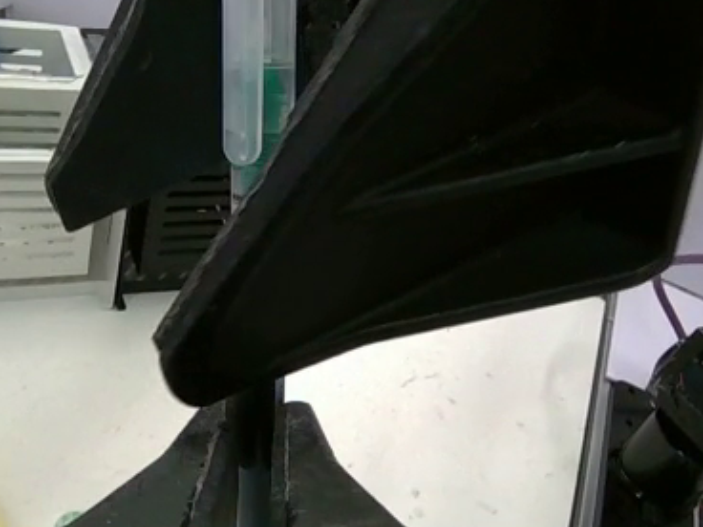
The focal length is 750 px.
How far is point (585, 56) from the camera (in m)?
0.100
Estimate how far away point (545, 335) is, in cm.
67.0
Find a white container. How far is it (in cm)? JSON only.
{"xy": [2, 121], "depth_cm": 51.3}
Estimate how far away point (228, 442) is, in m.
0.119
